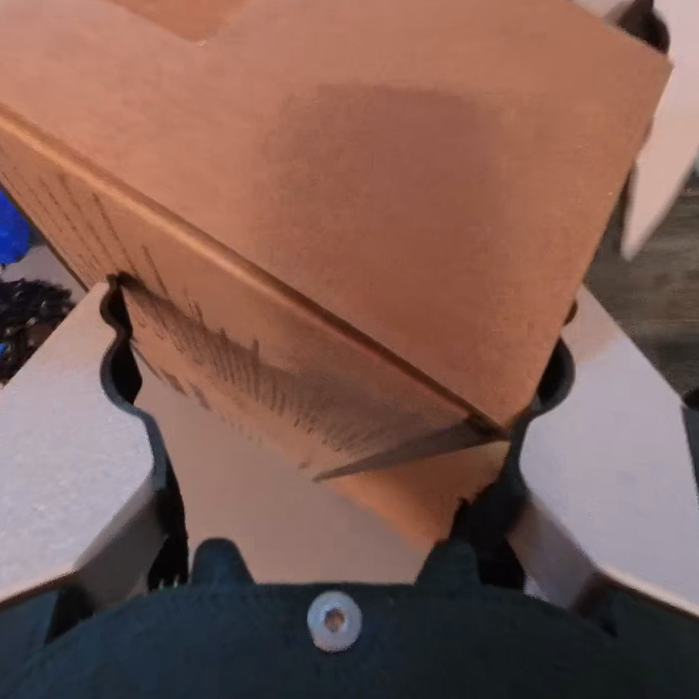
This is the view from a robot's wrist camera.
the depth at the spot at x=154, y=511? Measure in cm.
=> approximately 7.1 cm
please estimate depth for the spot at x=300, y=282
Measure in cm.
=> approximately 8.0 cm
Find the distance between the spot at x=476, y=250 and the camera. Measure in cm.
=> approximately 8.8 cm
